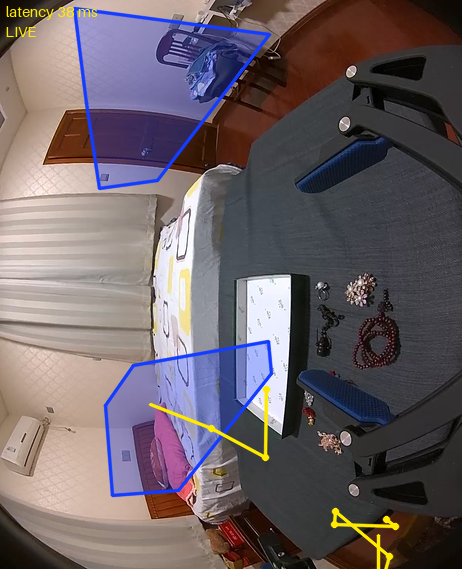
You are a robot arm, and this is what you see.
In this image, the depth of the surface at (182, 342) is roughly 90.5 cm.
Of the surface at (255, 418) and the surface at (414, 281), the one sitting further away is the surface at (255, 418).
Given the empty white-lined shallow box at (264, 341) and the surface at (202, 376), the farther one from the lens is the surface at (202, 376).
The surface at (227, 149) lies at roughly 201.5 cm from the camera.
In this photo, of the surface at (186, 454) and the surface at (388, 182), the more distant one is the surface at (186, 454).
